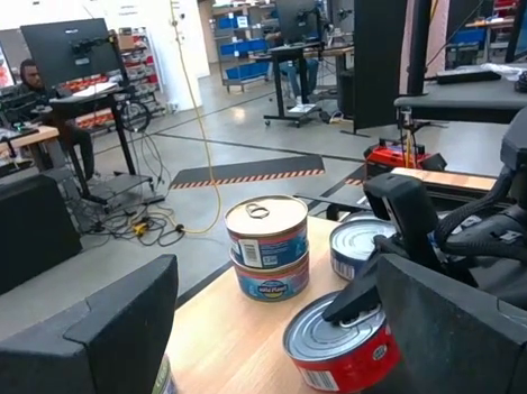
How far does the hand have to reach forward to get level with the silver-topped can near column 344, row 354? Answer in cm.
8.9

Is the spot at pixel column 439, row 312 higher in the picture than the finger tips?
no

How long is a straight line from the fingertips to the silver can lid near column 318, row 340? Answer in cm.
18.0

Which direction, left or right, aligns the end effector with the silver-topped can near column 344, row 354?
right

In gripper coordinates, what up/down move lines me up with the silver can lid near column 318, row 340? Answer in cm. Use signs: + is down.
+12.8

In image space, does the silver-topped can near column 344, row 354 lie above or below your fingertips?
below

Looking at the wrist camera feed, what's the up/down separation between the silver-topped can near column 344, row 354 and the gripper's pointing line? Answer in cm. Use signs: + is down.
+11.3

